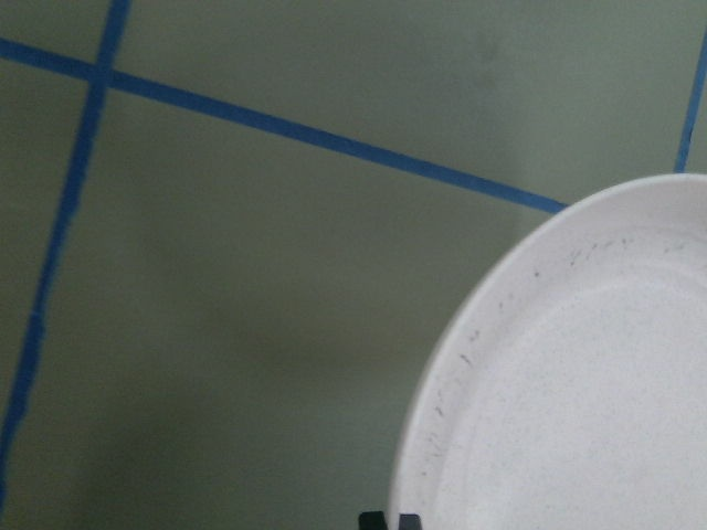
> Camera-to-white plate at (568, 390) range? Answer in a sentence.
Along the camera's viewing axis, the white plate at (568, 390) is 19.2 cm out.
